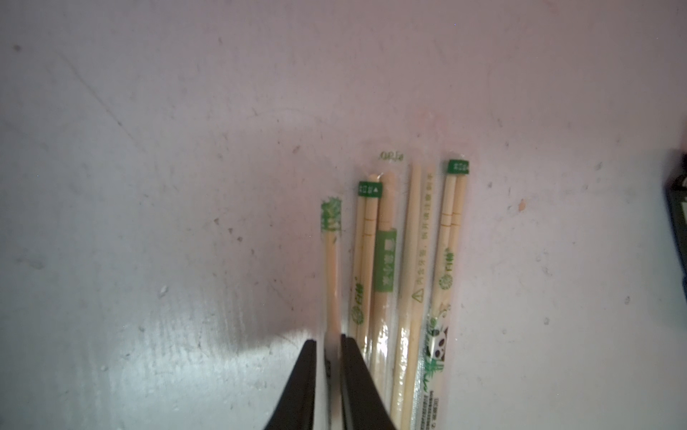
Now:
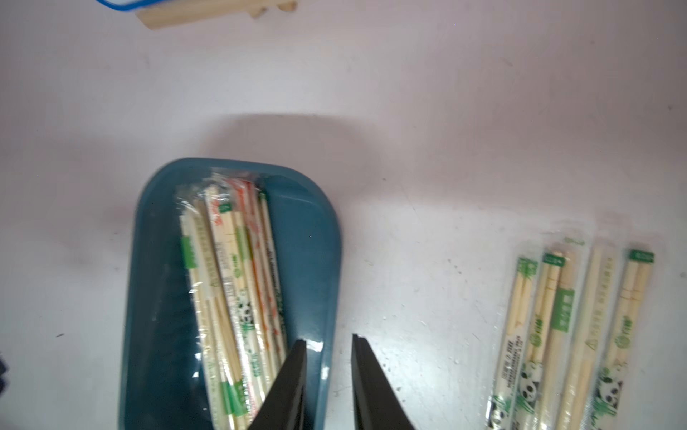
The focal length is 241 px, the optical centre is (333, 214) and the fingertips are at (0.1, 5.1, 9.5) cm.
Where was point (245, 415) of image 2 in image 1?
out of view
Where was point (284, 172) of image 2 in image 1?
out of view
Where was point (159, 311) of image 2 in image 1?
out of view
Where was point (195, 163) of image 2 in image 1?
out of view
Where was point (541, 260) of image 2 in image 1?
[354, 193]
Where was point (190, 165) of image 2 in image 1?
out of view
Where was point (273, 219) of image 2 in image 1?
out of view
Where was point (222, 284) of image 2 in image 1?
out of view
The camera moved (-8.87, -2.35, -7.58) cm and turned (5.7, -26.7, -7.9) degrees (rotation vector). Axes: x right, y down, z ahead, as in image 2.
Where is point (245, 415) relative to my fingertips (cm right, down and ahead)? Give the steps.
In image 1: out of view, so can't triangulate
Estimated depth: about 20.0 cm
Right of the camera: about -7.3 cm
Down from the camera: about 15.5 cm
From the fingertips = (right, down, depth) - fingertips = (-7.3, 15.5, 20.0) - (0.1, 5.1, 9.5) = (-7.4, 10.4, 10.5) cm
Is that point where the fingertips would close? no
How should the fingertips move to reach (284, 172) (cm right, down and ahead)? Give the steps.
In image 1: out of view, so can't triangulate
Estimated depth: about 15.1 cm
Right of the camera: about -3.1 cm
Down from the camera: about -2.4 cm
From the fingertips = (right, down, depth) - fingertips = (-3.1, -2.4, 15.1) - (0.1, 5.1, 9.5) = (-3.2, -7.5, 5.6) cm
Is that point where the fingertips would close? no
